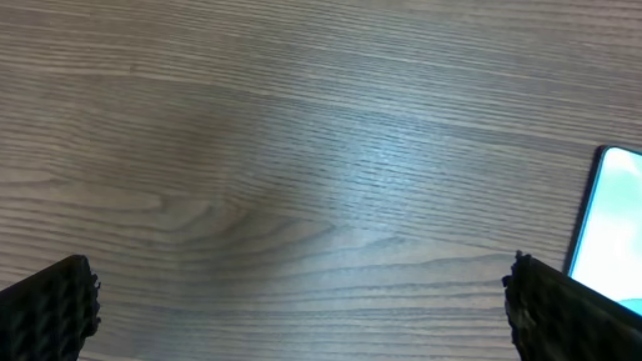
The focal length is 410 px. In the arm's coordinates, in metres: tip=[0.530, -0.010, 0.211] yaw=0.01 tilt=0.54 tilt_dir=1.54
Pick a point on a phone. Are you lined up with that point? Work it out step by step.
Phone: at (630, 237)
Going straight down, the gripper lands at: (282, 203)
Offset right in the image ≈ 0.261 m
Offset up in the image ≈ -0.024 m
Image right, in the arm's axes = (cos(yaw), sin(yaw)) = (cos(0.01), sin(0.01)) = (1.000, 0.010)
Image up, in the arm's axes = (-sin(yaw), cos(yaw)) = (-0.010, 1.000)
Move = offset right × image right + offset up × image up = 0.261 × (1.000, 0.010) + (-0.024) × (-0.010, 1.000) = (0.261, -0.021) m
Target = tip + move = (0.530, -0.010) + (0.261, -0.021) = (0.791, -0.031) m
Length of the move = √(0.261² + (-0.021)²) = 0.262 m
Lined up (within 0.02 m)? 0.262 ≥ 0.02, so no
